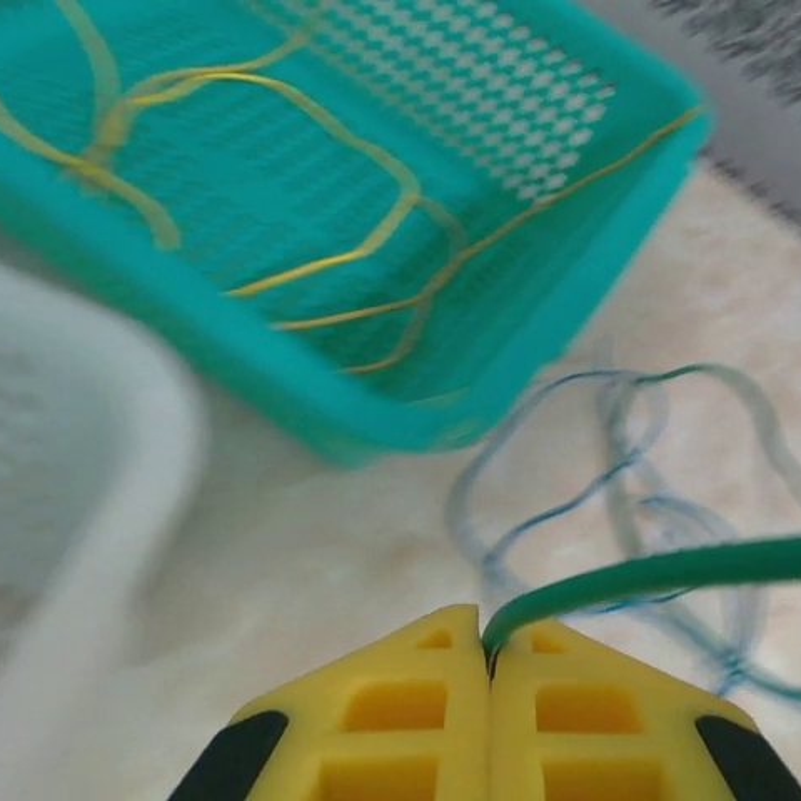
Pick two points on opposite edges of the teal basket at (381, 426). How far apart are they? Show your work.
Actual size ≈ 26.0 cm
Edge pixels: (5, 232), (648, 232)
Apparent size = 648 − 5 = 643 px
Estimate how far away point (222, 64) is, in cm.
36.8
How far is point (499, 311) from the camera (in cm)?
32.1
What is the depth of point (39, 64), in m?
0.326
